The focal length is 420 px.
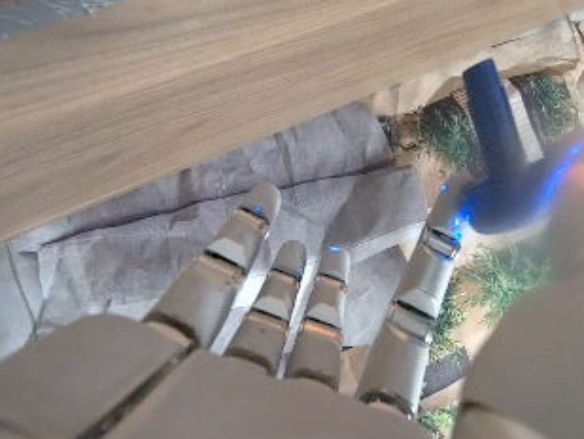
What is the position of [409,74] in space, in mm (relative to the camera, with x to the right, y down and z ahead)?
(148, -163, 533)

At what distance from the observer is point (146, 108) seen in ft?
1.190

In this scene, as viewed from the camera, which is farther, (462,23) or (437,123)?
(437,123)

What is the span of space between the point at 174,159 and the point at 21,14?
8.88 inches

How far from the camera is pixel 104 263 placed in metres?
0.476

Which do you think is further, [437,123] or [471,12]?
[437,123]

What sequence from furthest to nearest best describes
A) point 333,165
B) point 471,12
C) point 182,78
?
point 333,165, point 471,12, point 182,78

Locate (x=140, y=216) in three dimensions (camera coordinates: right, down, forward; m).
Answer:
(-0.161, 0.001, 0.491)

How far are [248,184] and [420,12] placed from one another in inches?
9.57

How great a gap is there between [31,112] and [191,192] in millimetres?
200

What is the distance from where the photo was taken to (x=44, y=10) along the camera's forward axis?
24.6 cm

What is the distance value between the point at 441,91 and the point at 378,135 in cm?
10.6

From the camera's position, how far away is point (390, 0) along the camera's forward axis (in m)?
0.372

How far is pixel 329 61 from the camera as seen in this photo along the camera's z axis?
422 mm

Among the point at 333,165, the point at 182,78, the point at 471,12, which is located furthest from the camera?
the point at 333,165

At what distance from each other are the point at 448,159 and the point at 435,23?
144 millimetres

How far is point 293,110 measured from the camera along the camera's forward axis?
487mm

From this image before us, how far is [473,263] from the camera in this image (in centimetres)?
48.6

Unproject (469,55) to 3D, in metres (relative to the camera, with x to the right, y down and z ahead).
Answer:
(0.240, -0.200, 0.569)

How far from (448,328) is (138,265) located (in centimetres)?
35.2

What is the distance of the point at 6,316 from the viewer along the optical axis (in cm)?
45.8

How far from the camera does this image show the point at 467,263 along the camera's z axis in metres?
0.485

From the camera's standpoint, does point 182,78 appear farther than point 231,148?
No
